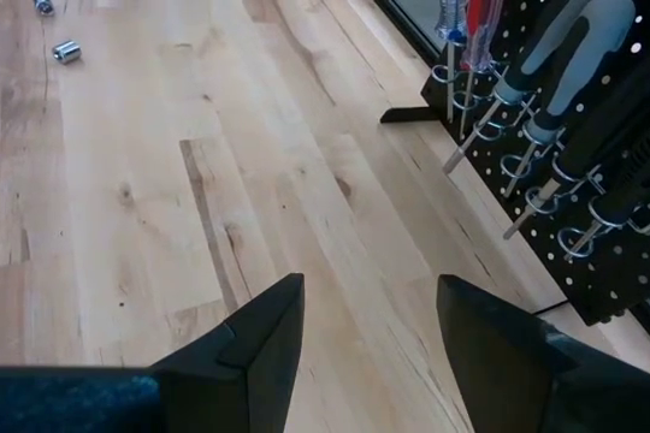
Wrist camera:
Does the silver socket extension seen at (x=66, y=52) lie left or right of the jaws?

Left

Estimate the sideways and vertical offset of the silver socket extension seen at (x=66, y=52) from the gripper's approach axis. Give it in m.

0.275 m left; 0.076 m up

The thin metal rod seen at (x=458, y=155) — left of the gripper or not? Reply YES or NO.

NO

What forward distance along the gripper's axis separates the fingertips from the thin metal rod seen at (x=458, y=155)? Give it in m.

0.282 m

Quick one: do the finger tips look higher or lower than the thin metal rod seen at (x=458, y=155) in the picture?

Lower

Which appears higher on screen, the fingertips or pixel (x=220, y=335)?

The fingertips

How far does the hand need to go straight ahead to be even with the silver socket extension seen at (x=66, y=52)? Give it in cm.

31.4 cm

